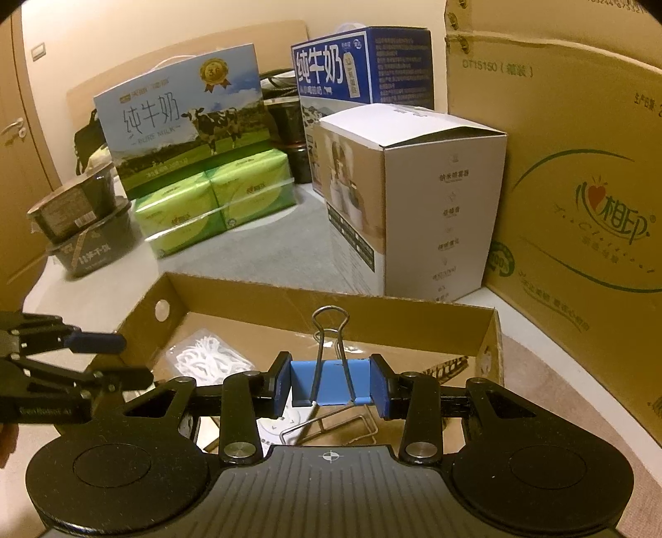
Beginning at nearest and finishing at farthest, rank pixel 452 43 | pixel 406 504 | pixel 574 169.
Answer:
pixel 406 504, pixel 574 169, pixel 452 43

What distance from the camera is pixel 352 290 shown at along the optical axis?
34.9 centimetres

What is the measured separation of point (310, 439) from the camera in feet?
0.738

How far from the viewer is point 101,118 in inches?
13.00

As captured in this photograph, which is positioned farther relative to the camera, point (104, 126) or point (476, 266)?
point (104, 126)

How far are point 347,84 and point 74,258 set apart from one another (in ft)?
1.798

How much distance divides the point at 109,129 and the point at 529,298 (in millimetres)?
618

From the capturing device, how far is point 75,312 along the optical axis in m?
0.383

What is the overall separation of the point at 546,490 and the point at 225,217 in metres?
0.510

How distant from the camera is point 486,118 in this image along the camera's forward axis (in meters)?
0.232

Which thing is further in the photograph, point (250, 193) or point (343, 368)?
point (250, 193)

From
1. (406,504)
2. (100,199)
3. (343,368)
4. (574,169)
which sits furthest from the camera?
(100,199)

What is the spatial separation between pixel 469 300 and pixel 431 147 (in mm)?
190

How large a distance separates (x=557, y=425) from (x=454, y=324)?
193 millimetres

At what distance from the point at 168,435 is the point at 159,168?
0.503m

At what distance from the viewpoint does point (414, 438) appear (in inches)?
2.43

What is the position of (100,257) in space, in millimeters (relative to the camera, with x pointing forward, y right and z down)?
(466, -435, -55)

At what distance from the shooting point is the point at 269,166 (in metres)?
0.466

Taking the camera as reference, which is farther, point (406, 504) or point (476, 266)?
point (476, 266)

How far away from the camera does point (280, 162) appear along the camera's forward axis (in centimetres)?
47.2

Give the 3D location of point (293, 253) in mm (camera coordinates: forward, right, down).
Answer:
(421, -50, -45)

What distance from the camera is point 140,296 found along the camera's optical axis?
39.2cm

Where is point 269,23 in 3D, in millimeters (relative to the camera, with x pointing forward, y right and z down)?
(1189, -329, -1407)
